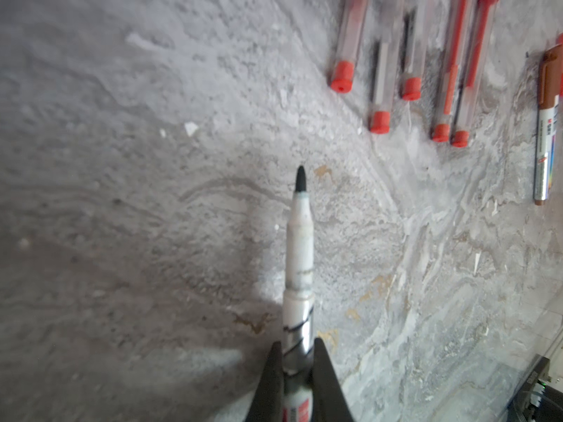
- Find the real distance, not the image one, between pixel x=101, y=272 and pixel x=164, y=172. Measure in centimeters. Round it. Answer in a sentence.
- The distance from pixel x=101, y=272 to pixel x=164, y=172 is 3 centimeters.
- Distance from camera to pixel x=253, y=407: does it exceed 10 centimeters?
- No.
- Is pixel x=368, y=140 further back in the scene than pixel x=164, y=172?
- Yes.
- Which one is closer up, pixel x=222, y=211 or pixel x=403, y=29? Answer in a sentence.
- Comparing pixel x=222, y=211 and pixel x=403, y=29, the smaller distance from the camera belongs to pixel x=222, y=211.
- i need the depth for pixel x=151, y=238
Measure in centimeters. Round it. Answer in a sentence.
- From the lens, pixel x=151, y=238 is about 7 centimeters away.
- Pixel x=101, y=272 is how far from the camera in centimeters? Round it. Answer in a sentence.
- The estimated depth of pixel x=101, y=272 from the camera is 7 centimeters.
